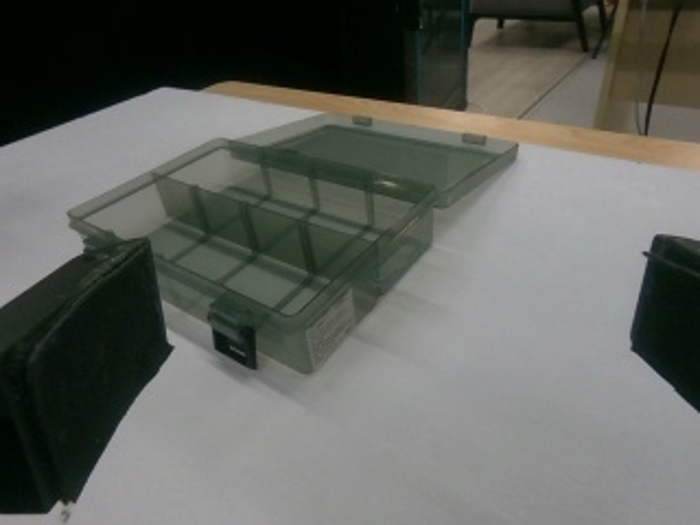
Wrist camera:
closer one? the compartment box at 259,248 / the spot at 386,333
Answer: The spot at 386,333, I think.
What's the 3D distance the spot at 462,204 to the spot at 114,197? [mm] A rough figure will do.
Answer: I get 241 millimetres.
